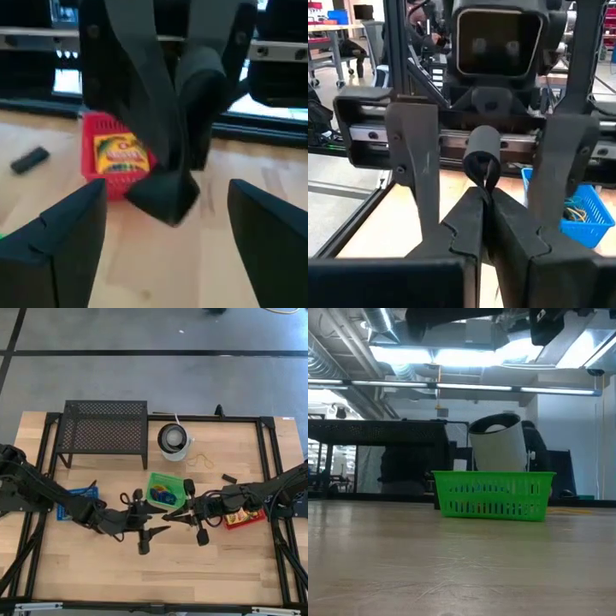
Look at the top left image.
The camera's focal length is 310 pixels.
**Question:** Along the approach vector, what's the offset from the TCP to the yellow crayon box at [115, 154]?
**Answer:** Something like 32.4 centimetres.

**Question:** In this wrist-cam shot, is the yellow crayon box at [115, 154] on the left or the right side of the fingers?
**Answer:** My answer: left.

